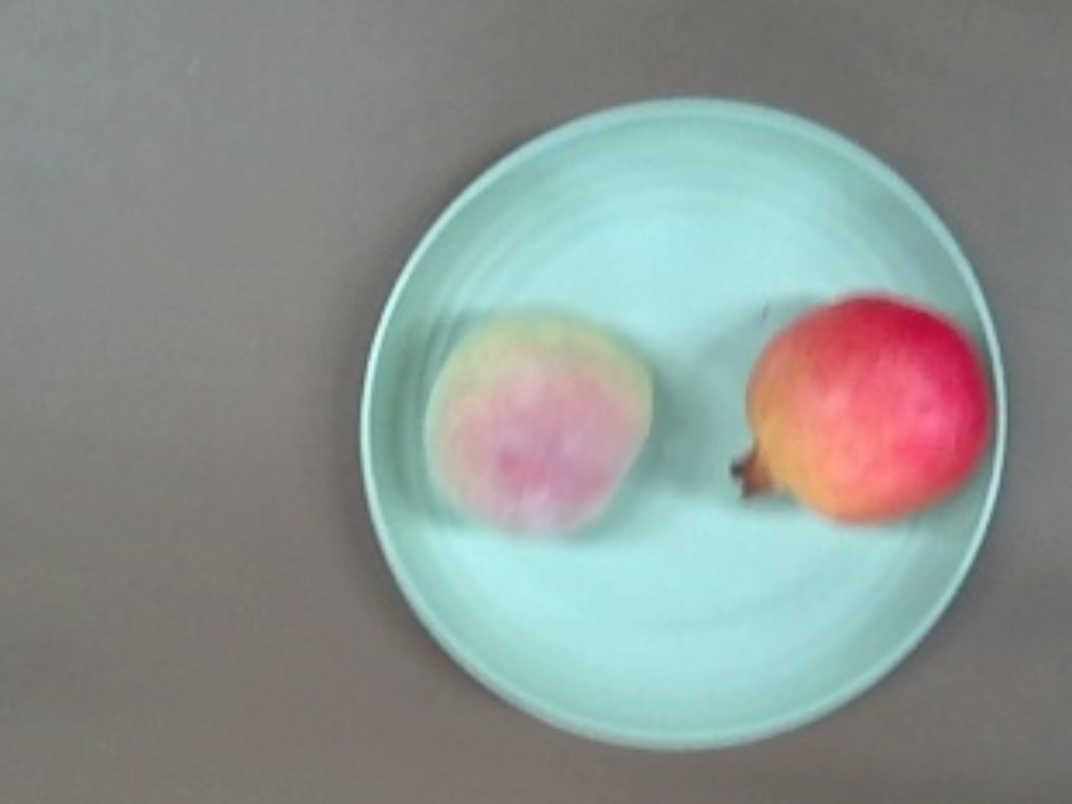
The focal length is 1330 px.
1. If only the right half of the picture were kept, would the part of the green plate seen at 712,616 be cropped out?
no
2. Which half of a non-mirrored copy of this photo contains the part of the green plate seen at 712,616, right or left?
right
3. A crop window starts centred on the image; to bring it closer to the red fruit seen at 867,393, should it slide left or right?
right
